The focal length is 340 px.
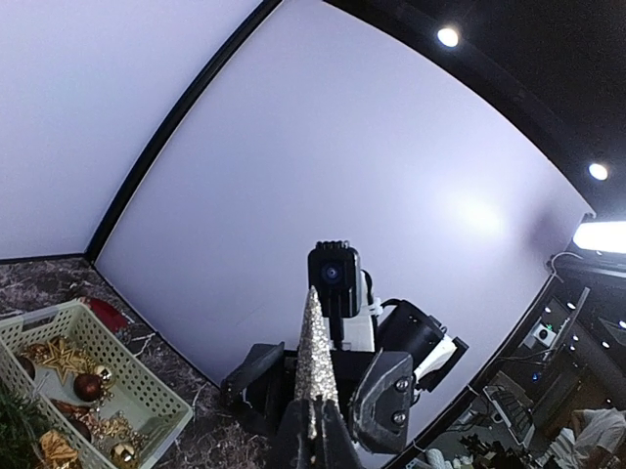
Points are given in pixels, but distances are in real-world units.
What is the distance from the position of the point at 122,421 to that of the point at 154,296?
16.56 inches

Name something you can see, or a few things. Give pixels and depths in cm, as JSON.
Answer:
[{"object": "star", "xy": [318, 355], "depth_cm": 11.6}]

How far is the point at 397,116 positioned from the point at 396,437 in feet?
2.31

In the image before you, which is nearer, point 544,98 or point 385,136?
point 385,136

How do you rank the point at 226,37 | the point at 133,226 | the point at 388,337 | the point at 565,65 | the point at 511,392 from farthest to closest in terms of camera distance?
the point at 565,65 → the point at 133,226 → the point at 226,37 → the point at 511,392 → the point at 388,337

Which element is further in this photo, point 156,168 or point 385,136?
point 156,168

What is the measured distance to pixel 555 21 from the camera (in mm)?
1325

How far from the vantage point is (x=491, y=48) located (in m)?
1.86

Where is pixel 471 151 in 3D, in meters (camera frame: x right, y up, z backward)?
(0.390, 0.196, -0.700)

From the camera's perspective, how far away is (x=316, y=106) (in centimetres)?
75.8

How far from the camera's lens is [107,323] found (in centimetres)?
62.2

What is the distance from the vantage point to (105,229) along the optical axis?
0.82m

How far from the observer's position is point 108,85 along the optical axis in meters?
0.55

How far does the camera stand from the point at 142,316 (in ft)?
2.72

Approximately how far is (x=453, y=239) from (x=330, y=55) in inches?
21.07

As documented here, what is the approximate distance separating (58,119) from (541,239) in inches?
42.48

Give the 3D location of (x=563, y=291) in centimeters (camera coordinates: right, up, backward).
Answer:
(63.2, -13.6, -64.1)

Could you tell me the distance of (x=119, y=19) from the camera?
0.46 m
